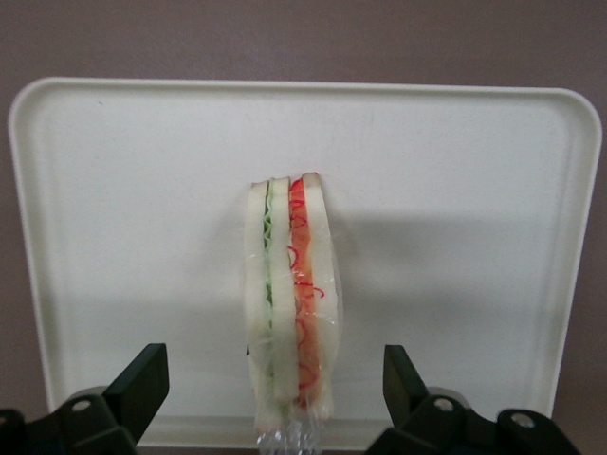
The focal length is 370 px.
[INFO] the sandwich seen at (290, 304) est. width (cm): 5
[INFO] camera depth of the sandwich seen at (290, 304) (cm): 19
